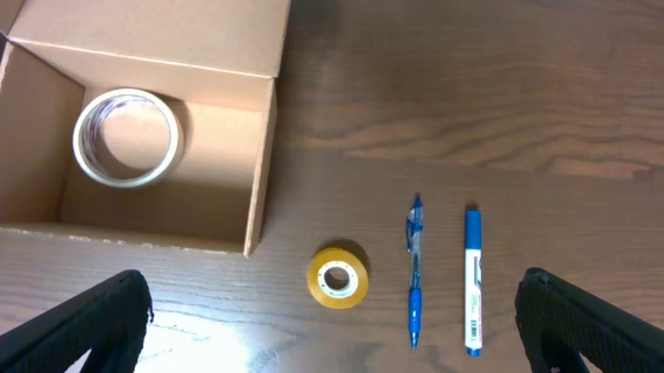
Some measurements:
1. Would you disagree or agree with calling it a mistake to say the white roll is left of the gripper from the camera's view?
Disagree
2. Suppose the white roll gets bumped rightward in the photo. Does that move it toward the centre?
Yes
